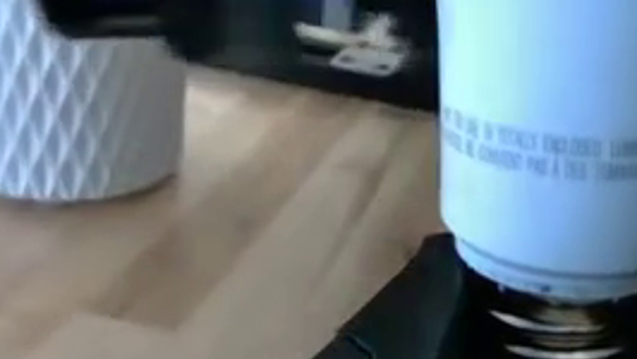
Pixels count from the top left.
Camera-to-spot at pixel <449, 305> range?
Depth: 0.081 metres.
I need to know if the spot at pixel <365, 336> is closer than 0.17 metres to the camera. Return a boolean.
True
Hey, which is nearer the camera, the spot at pixel <113, 46> or the spot at pixel <10, 324>?
The spot at pixel <10, 324> is closer to the camera.
What depth would a depth sensor at the camera report for the spot at pixel <99, 123>?
I'd estimate 0.422 metres.
